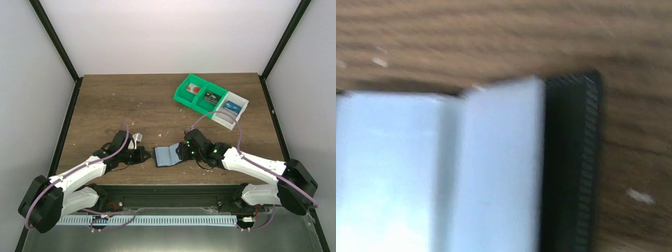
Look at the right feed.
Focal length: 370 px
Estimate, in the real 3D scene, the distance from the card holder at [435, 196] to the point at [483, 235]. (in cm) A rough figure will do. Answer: 4 cm
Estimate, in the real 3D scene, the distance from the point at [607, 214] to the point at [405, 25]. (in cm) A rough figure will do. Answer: 15 cm
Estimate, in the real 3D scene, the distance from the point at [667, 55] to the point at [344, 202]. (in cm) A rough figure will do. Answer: 17 cm
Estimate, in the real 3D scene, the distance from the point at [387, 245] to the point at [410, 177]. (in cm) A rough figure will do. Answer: 4 cm
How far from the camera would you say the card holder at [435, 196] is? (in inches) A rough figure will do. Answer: 7 in
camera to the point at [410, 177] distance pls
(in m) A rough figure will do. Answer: 0.18 m
